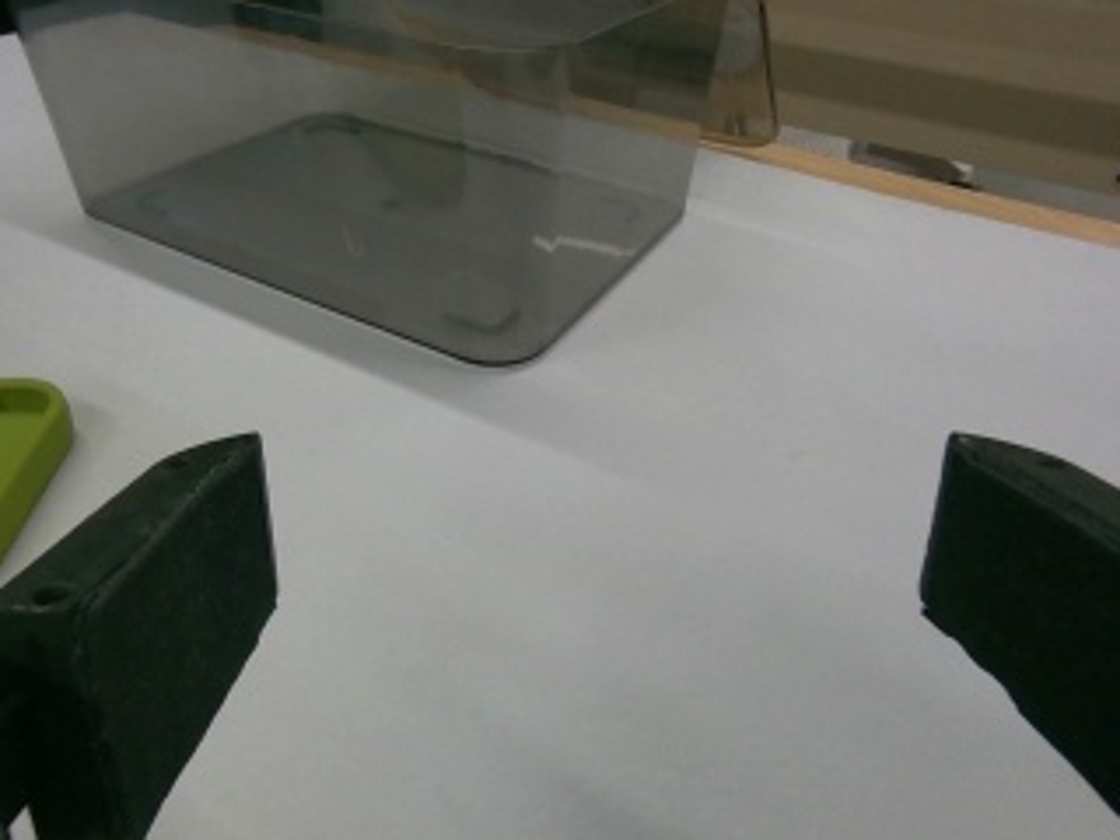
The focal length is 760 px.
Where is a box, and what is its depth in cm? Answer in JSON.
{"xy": [411, 155], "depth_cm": 21.5}
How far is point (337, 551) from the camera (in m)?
0.19
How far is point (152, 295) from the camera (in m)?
0.28
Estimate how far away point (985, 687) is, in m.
0.17
